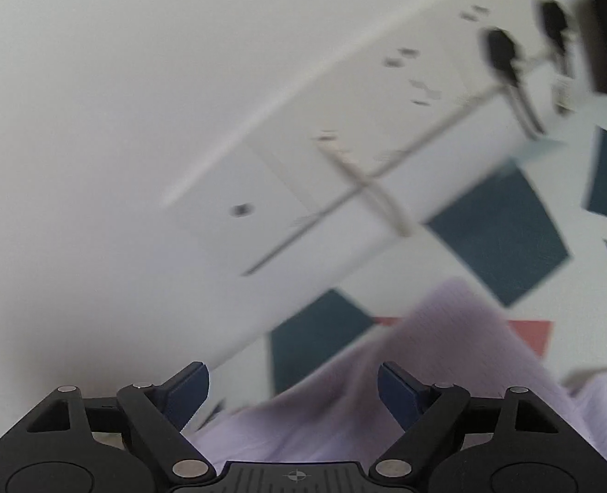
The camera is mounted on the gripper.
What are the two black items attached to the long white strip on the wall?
Electrical plugs

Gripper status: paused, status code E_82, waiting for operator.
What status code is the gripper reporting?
E_82

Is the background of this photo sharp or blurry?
Blurry

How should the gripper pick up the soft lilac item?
Pinch a raised fold gently and lift it slowly.

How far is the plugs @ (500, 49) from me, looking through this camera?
22.2 cm

